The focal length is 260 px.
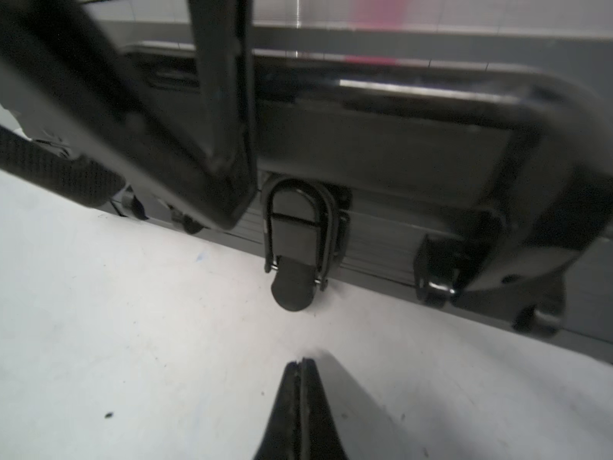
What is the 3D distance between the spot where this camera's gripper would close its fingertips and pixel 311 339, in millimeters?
21

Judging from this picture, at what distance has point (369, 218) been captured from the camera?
0.279 ft

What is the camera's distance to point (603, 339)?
3.57 inches

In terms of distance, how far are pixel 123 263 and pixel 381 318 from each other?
14.3cm

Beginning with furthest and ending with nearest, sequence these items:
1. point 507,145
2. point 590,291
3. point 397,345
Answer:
point 397,345, point 590,291, point 507,145

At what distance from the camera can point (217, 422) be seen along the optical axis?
95 mm

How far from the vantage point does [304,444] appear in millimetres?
62

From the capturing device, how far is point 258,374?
0.106m

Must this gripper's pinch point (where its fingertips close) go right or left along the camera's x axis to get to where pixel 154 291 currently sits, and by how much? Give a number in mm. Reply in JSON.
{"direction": "left", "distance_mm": 78}

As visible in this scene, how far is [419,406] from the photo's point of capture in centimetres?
9.8

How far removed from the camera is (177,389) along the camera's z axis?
102 millimetres

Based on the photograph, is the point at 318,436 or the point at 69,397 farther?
the point at 69,397

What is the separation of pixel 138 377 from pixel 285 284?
0.232 feet

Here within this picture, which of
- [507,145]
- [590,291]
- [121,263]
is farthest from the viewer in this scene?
[121,263]

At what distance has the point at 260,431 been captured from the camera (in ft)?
0.303

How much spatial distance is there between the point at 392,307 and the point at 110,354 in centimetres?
13.0

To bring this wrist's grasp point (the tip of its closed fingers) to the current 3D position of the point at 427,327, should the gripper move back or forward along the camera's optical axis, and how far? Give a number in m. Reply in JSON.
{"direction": "forward", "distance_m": 0.024}

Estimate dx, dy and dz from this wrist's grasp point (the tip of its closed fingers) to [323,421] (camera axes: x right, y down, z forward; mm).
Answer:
(6, -4, -29)

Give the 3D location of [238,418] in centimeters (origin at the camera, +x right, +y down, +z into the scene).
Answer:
(-2.5, 6.5, 9.5)

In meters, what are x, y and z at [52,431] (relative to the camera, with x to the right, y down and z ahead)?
(-0.095, 0.070, 0.094)

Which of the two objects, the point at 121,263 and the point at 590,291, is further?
the point at 121,263

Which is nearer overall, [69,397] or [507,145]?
[507,145]

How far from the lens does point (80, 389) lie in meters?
0.103

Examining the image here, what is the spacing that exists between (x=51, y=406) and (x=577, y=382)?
0.207 m

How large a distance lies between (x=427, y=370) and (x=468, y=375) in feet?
0.052

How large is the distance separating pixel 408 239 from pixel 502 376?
2.82 inches

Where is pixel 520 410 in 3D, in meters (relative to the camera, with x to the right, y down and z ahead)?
(0.079, 0.062, 0.097)
